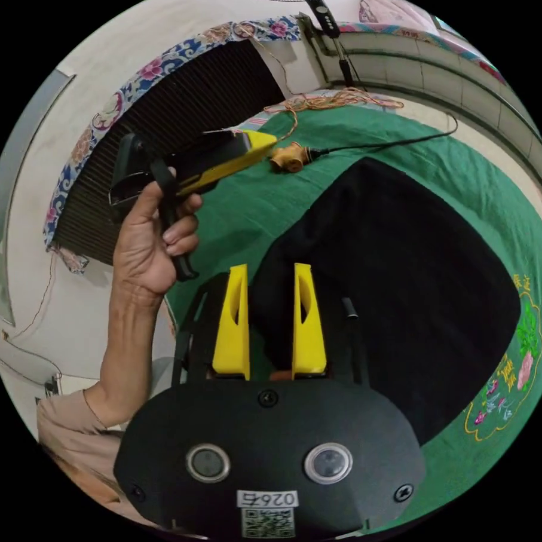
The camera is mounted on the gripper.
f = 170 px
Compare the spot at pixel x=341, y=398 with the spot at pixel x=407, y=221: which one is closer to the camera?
The spot at pixel x=341, y=398
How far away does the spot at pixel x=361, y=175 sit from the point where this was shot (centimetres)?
20.0 cm
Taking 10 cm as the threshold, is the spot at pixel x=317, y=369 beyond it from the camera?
No
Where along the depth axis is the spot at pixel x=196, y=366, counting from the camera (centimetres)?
6.0 cm
